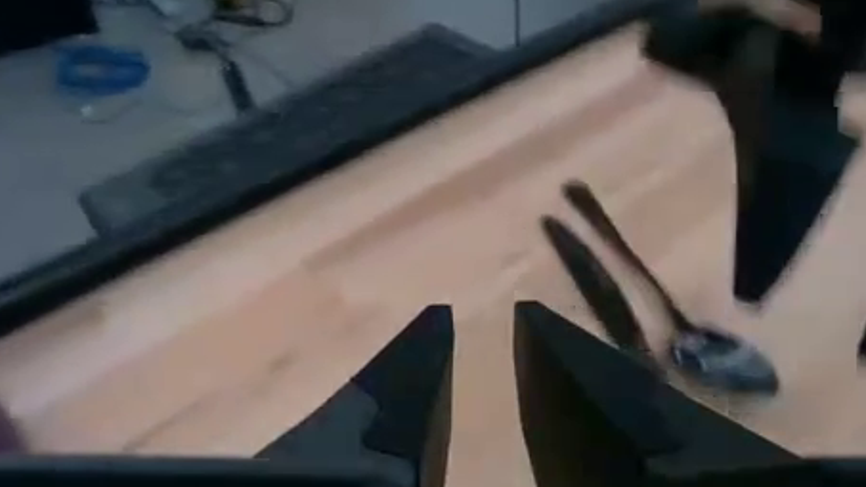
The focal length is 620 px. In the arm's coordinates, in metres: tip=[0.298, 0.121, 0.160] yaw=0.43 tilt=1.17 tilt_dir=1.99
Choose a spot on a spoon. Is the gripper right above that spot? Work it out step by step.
Spoon: at (710, 356)
Spot straight below the gripper: below the image
Offset right in the image ≈ 0.135 m
Offset up in the image ≈ 0.115 m
Image right, in the arm's axes = (cos(yaw), sin(yaw)) = (cos(0.43), sin(0.43)) = (0.909, 0.417)
Image up, in the arm's axes = (-sin(yaw), cos(yaw)) = (-0.417, 0.909)
Move = offset right × image right + offset up × image up = 0.135 × (0.909, 0.417) + 0.115 × (-0.417, 0.909) = (0.075, 0.161) m
Target = tip + move = (0.298, 0.121) + (0.075, 0.161) = (0.373, 0.282) m
Length of the move = √(0.075² + 0.161²) = 0.178 m
Lined up (within 0.02 m)? 0.178 ≥ 0.02, so no
